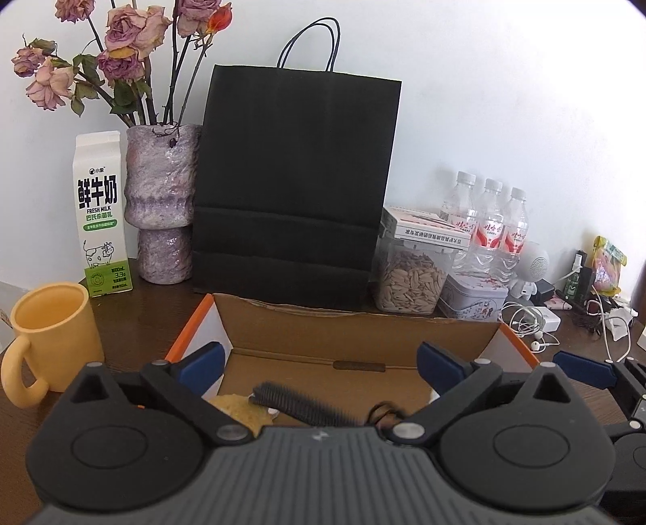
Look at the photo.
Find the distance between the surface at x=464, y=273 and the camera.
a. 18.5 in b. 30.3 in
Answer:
a
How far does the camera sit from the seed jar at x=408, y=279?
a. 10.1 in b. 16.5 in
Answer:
b
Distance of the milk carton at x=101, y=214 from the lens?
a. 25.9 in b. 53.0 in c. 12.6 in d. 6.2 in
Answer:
c
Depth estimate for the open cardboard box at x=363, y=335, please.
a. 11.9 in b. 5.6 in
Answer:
a
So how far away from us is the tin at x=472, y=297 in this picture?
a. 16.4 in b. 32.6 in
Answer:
a
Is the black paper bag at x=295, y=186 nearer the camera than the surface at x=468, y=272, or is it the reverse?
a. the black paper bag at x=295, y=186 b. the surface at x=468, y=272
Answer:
a
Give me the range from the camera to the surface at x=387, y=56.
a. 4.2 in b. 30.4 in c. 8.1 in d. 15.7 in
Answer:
d
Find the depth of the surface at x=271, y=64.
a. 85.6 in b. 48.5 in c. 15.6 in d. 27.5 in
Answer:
c
